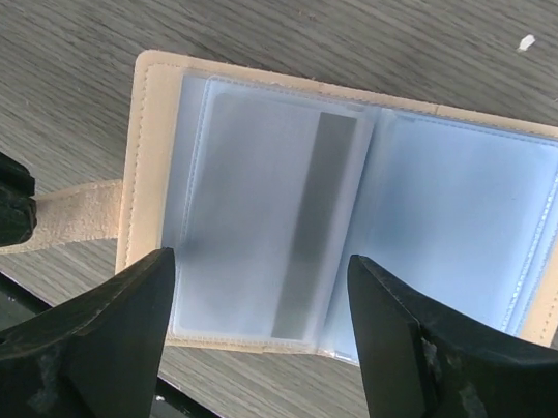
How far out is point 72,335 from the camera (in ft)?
0.25

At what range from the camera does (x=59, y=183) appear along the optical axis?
0.19 meters

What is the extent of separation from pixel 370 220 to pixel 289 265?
33 millimetres

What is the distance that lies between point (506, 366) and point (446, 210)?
10.8 cm

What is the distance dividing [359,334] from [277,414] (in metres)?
0.09

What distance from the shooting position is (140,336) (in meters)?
0.11

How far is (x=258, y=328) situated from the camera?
6.68 inches

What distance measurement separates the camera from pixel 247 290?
0.16 m

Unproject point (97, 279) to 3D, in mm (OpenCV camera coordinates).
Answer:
(-82, 32, 200)

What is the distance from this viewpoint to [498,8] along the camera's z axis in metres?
0.15

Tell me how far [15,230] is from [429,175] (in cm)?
12.7

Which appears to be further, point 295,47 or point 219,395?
point 219,395

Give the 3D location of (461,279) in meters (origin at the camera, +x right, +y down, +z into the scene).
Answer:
(0.065, 0.025, 0.160)

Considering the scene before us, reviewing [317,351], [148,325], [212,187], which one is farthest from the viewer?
[317,351]

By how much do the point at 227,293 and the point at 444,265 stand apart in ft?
0.26

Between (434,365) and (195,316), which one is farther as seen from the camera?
(195,316)

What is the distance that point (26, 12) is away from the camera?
0.588 ft

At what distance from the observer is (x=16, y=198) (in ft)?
0.36

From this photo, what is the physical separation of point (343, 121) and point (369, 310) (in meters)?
0.06

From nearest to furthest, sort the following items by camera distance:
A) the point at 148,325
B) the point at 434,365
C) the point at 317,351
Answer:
the point at 434,365, the point at 148,325, the point at 317,351

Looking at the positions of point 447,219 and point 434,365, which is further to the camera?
point 447,219

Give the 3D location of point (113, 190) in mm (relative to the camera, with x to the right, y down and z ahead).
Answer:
(-53, -6, 140)

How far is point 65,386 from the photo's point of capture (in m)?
0.07
